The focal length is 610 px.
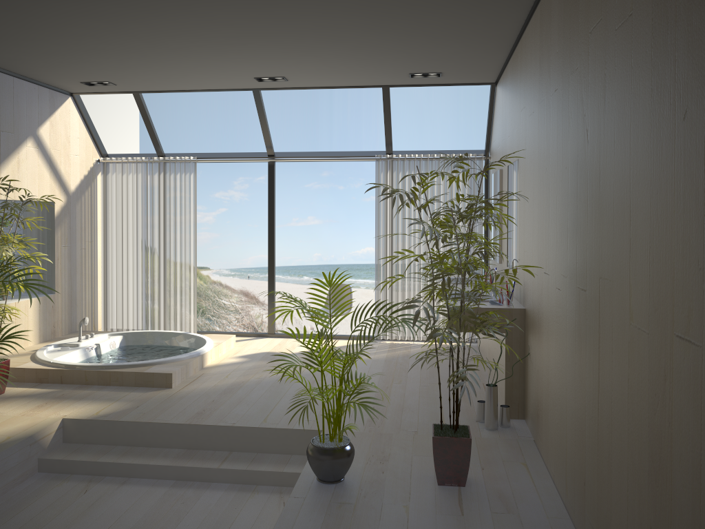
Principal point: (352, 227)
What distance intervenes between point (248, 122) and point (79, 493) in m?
14.1

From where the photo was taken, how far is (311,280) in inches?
683

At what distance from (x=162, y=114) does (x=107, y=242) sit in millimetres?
9624

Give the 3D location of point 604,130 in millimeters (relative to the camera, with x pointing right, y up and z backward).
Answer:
(967, 374, -2343)

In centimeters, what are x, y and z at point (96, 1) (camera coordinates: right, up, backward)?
(-161, 142, -383)

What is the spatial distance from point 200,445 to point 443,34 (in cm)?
338

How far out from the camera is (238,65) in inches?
215

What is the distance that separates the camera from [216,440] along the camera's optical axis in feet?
13.5

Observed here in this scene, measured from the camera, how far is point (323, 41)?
4.69m

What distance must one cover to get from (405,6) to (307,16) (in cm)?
67

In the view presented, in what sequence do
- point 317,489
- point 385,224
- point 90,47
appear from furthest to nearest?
point 385,224 > point 90,47 > point 317,489

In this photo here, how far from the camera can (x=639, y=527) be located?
193 centimetres

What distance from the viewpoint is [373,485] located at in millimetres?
3193

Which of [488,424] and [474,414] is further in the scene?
[474,414]

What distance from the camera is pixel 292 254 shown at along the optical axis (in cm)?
1731

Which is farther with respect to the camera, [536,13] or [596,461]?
[536,13]

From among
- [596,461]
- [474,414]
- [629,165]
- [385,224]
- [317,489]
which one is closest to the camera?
[629,165]

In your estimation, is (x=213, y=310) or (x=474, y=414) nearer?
(x=474, y=414)

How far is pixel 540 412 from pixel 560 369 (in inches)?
27.1

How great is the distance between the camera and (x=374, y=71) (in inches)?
222

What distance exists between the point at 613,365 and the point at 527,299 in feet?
6.41

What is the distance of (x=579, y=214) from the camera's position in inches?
107

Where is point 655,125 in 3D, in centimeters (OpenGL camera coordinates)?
(90, 30, -182)
